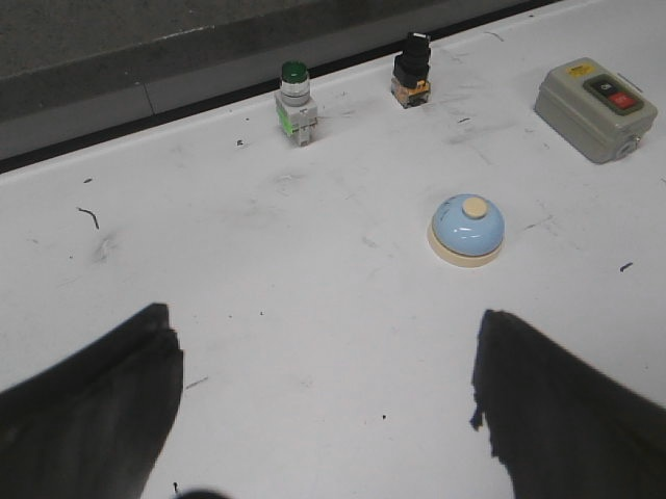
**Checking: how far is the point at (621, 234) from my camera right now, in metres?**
0.451

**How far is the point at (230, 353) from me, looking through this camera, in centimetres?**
37.9

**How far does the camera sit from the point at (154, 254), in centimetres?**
43.0

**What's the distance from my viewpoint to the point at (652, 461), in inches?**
2.5

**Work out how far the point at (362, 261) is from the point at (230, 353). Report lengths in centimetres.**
13.0

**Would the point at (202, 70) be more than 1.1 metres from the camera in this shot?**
no

